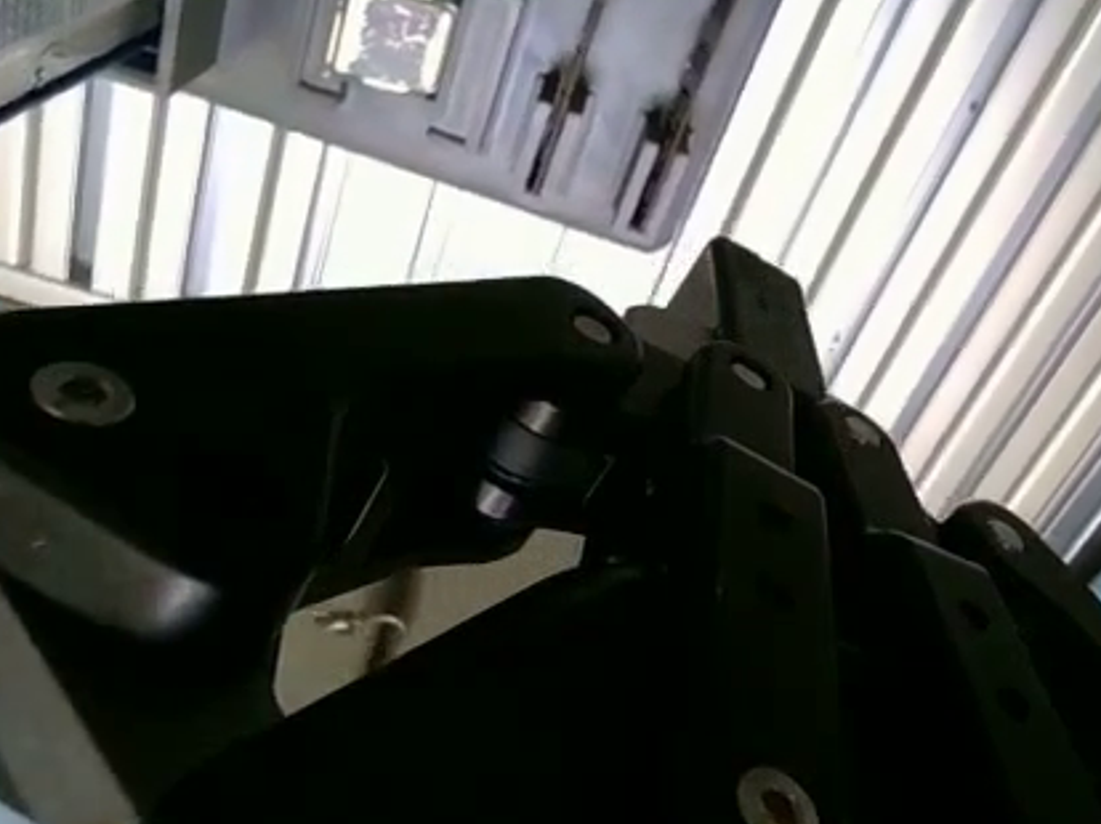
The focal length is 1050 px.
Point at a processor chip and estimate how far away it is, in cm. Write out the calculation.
Location: (397, 22)
Edges: (339, 19), (449, 51)
Size in the image = sqrt((449 - 339)**2 + (51 - 19)**2) = 115 px
True size ~ 3.4 cm
Depth = focal length * true size / size in the image = 1050 * 3.4 / 115 = 31.0 cm
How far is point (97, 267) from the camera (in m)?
0.385
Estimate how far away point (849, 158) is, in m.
0.363
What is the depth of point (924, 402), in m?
0.418
